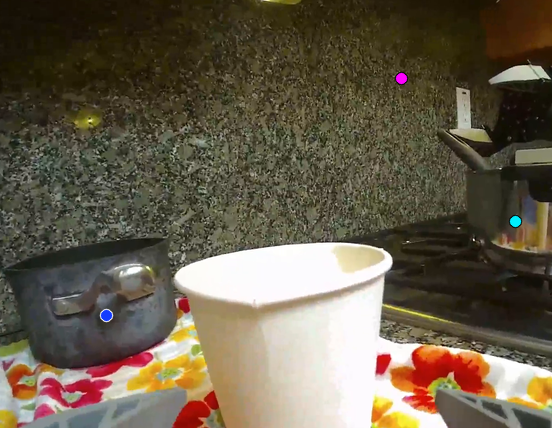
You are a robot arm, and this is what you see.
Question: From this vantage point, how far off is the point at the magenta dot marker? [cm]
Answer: 89.1 cm from the camera.

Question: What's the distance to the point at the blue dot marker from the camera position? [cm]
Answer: About 32.7 cm.

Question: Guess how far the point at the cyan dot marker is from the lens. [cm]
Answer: The depth is 34.9 cm.

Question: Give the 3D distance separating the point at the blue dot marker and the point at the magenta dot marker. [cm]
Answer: 81.0 cm or so.

